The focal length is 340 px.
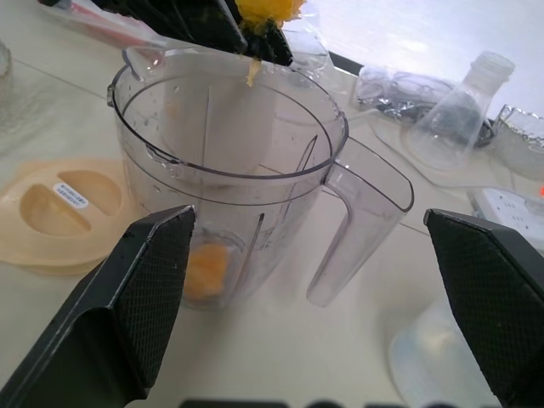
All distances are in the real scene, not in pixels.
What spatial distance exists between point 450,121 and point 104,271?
550mm

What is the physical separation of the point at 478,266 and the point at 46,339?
3.35 inches

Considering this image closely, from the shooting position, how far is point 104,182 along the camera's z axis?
1.040ft

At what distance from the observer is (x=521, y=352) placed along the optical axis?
0.203 ft

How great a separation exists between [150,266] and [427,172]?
50.3cm

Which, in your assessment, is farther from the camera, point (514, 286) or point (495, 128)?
point (495, 128)

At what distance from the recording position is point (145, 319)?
0.216 feet

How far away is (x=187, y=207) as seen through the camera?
3.86 inches

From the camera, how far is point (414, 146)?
521 millimetres

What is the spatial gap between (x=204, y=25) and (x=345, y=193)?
0.096 metres

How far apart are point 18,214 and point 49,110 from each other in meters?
0.174

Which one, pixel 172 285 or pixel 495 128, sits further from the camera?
pixel 495 128

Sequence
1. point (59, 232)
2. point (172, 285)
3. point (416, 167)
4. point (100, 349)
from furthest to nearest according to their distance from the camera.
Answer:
point (416, 167), point (59, 232), point (172, 285), point (100, 349)

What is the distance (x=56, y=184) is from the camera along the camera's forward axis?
290 millimetres

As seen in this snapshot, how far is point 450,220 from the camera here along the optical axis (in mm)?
88

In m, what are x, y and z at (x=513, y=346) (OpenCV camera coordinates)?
(0.047, 0.028, 0.063)

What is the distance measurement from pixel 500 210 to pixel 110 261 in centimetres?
50.4

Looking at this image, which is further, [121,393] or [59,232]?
[59,232]

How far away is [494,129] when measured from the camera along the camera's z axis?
556mm

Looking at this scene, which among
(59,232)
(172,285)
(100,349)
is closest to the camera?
(100,349)

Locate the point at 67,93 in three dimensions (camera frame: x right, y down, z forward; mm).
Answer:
(-252, -138, 416)

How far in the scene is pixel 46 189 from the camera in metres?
0.284

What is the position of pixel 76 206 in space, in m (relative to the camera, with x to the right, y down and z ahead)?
(-0.161, 0.003, 0.281)
